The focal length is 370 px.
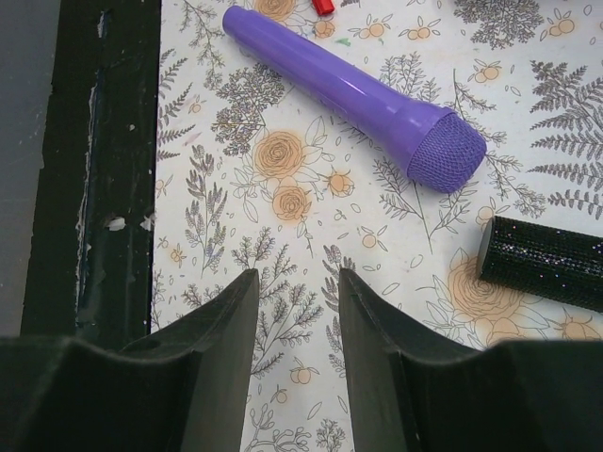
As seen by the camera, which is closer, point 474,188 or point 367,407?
point 367,407

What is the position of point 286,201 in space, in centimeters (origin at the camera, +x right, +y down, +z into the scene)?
(-1.1, -2.1, 27.5)

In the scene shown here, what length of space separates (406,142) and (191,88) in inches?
8.02

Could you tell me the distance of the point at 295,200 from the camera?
0.273 m

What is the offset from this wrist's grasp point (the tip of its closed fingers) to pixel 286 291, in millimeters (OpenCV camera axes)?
(-9, 24, 109)

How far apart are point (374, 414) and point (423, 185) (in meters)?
0.201

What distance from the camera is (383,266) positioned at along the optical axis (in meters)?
0.247

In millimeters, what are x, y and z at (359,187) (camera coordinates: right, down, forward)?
(41, -30, 264)

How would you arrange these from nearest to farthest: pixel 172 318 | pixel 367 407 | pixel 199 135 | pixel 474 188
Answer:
pixel 367 407, pixel 474 188, pixel 172 318, pixel 199 135

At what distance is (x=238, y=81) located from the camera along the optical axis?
1.029 feet

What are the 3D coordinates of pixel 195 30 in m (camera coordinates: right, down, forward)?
(-0.098, -0.185, 0.340)

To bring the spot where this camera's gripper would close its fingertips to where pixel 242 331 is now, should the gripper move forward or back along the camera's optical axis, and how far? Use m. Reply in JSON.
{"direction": "back", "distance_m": 0.039}

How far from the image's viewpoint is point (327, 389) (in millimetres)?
236

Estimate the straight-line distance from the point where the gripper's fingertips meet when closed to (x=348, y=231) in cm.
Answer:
11.6

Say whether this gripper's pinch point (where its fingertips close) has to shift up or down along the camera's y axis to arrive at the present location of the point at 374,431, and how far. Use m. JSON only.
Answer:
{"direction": "down", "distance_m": 0.024}

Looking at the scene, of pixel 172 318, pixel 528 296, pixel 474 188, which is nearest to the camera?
pixel 528 296

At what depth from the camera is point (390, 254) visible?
24.7 centimetres

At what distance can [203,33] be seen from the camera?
33.7 centimetres

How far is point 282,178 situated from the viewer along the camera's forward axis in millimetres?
281

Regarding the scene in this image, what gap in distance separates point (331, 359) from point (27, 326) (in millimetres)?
253

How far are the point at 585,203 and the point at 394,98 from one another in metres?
0.135

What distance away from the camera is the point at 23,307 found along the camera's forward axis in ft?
1.011

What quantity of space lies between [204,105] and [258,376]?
222 millimetres

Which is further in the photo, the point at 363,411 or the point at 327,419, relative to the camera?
the point at 327,419

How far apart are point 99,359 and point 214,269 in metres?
0.239

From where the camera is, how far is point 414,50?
28.1cm

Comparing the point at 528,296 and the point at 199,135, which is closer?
the point at 528,296
